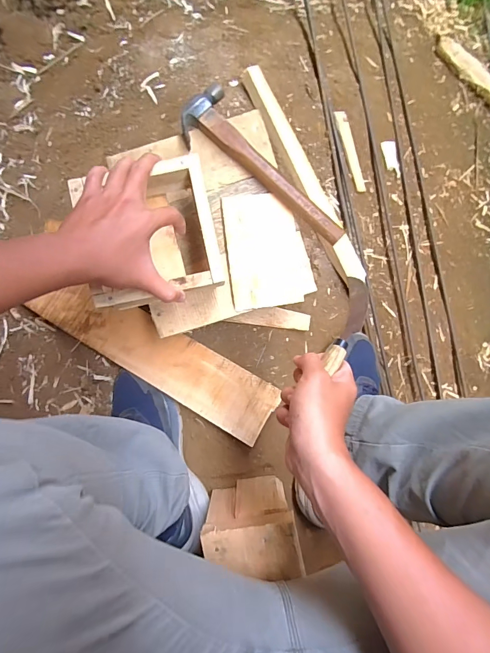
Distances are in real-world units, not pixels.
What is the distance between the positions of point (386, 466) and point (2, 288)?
0.436m

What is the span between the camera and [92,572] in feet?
0.656

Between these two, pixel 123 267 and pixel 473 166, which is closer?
pixel 123 267

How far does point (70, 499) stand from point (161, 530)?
0.978 feet

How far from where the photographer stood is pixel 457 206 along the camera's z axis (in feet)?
2.374

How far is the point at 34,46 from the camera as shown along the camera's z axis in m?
0.684

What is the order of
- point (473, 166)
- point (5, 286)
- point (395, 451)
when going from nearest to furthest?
point (5, 286) → point (395, 451) → point (473, 166)

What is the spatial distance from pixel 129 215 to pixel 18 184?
1.383 ft

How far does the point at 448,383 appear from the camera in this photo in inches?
26.48

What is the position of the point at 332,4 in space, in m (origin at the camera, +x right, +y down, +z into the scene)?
(0.179, -0.658, 0.753)

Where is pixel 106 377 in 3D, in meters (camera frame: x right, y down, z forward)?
(-0.233, 0.086, 0.619)

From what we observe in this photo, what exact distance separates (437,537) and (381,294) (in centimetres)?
44.6

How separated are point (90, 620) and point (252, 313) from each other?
441mm

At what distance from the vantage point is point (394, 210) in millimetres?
701

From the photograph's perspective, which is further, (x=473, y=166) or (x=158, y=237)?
(x=473, y=166)

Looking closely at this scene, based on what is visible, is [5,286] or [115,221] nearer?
[5,286]

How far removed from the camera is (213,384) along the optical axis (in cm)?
57.8

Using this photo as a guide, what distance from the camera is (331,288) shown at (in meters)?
0.645

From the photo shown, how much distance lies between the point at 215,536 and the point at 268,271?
0.345 meters

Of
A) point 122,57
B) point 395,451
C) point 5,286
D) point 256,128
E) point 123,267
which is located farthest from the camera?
point 122,57

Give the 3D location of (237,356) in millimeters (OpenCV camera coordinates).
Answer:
(-12, 48, 591)

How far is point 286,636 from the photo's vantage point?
326 mm

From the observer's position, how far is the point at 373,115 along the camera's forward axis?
703 millimetres
